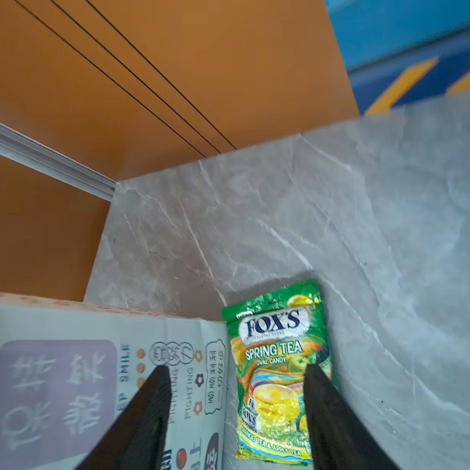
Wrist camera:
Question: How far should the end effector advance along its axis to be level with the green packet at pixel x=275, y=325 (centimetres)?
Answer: The forward offset of the green packet at pixel x=275, y=325 from the gripper's fingertips along the tool axis is 16.5 centimetres.

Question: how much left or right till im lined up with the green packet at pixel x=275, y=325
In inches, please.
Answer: Relative to the jaws, the side-to-side position of the green packet at pixel x=275, y=325 is 1.9 inches right.

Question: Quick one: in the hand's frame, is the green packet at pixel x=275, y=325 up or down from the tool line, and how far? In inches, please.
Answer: The up/down offset of the green packet at pixel x=275, y=325 from the tool axis, in gripper coordinates, is 5.8 inches down.

